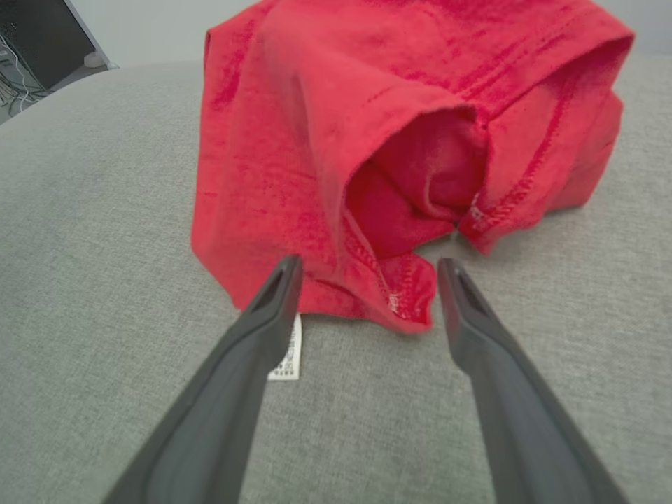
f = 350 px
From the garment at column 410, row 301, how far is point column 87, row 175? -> ~0.279 m.
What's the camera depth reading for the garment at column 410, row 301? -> ~0.143 m.
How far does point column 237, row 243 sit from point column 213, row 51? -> ~0.089 m.
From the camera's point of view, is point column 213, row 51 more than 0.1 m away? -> Yes.
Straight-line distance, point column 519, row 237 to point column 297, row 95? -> ~0.115 m.
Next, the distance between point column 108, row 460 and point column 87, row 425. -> ~0.022 m.
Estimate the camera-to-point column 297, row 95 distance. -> ~0.113 m.
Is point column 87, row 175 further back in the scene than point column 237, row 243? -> Yes.
